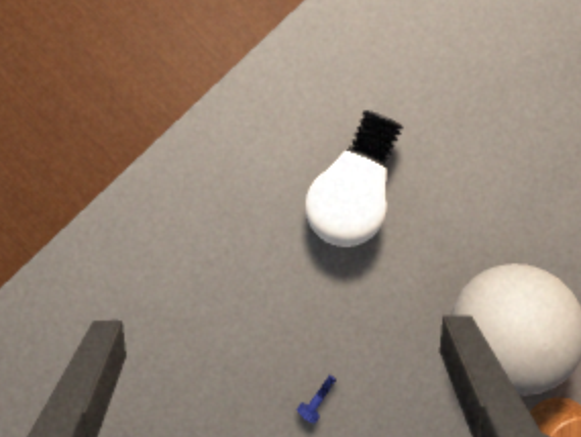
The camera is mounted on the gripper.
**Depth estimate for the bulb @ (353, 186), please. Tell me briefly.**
About 372 mm from the camera.

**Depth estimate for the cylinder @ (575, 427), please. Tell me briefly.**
About 405 mm from the camera.

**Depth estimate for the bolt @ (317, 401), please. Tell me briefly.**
About 417 mm from the camera.

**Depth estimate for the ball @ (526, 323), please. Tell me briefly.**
About 357 mm from the camera.

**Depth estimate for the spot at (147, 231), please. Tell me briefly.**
About 410 mm from the camera.

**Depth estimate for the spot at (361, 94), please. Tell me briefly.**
About 411 mm from the camera.

